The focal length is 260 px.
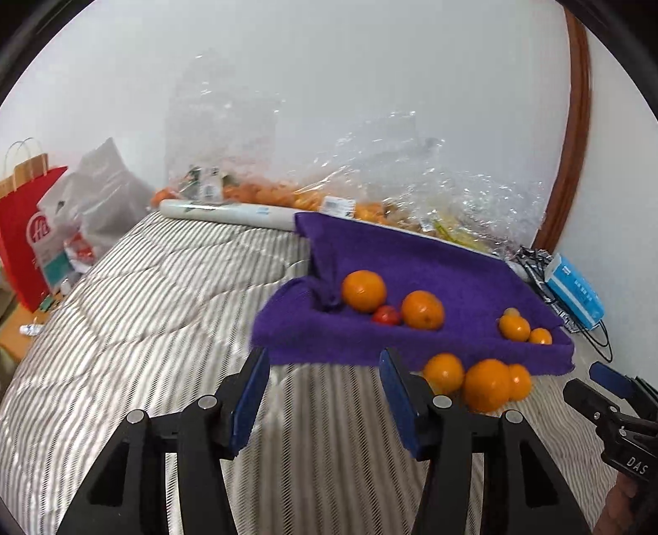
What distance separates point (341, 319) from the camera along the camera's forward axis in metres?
0.174

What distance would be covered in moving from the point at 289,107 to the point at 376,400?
47.6 centimetres

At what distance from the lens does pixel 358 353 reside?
7.11 inches

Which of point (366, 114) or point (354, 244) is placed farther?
point (366, 114)

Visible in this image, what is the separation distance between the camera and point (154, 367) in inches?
5.60

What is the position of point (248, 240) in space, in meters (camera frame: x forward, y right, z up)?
(0.328, -0.106, 0.037)

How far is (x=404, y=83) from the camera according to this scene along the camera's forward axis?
15.46 inches

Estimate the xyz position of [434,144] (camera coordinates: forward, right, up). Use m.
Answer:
(0.457, 0.219, 0.260)

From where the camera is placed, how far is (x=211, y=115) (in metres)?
0.243

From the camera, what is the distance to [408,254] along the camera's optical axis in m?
0.351

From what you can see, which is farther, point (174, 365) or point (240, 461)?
point (174, 365)

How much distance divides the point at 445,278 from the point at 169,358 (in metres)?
0.336

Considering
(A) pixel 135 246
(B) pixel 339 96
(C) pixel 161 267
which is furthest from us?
(B) pixel 339 96

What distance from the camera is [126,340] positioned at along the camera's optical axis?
0.152m

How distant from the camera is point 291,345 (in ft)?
0.566

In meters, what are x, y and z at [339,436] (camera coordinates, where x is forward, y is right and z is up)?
(0.134, 0.007, -0.104)

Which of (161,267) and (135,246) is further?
(135,246)

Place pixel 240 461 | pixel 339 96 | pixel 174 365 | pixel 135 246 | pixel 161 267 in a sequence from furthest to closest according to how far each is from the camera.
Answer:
pixel 339 96 > pixel 135 246 > pixel 161 267 > pixel 174 365 > pixel 240 461

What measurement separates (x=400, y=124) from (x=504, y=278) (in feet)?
1.003

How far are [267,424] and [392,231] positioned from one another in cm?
29.3

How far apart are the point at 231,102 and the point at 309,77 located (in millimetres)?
224

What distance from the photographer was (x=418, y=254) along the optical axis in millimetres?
354

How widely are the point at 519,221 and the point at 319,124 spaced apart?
48.6 centimetres
